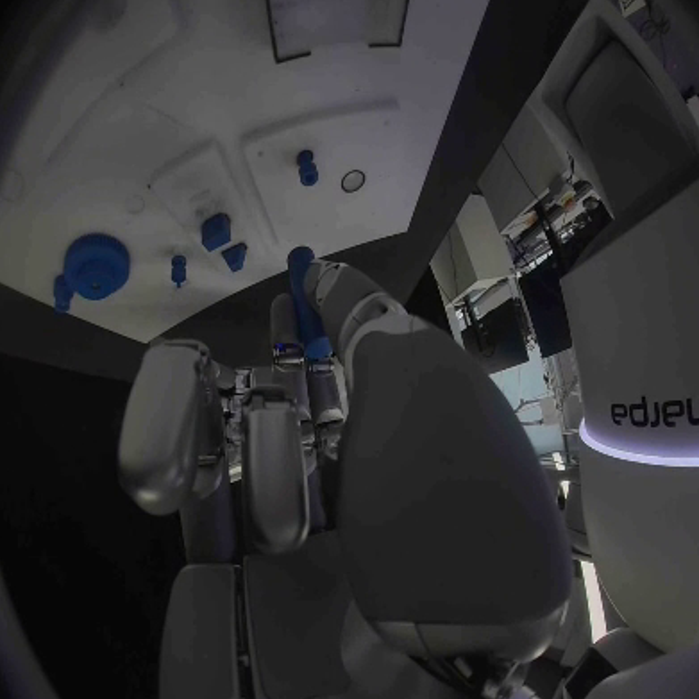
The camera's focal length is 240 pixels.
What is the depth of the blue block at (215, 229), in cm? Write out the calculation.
True size ≈ 2.3 cm
Endpoints: (215, 215), (215, 249)
Size in the image = 249 − 215 = 34 px
Distance = focal length × true size ÷ size in the image = 240 × 2.3 ÷ 34 = 16.2 cm
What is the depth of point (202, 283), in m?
0.220
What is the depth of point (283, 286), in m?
0.308
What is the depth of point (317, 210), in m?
0.200
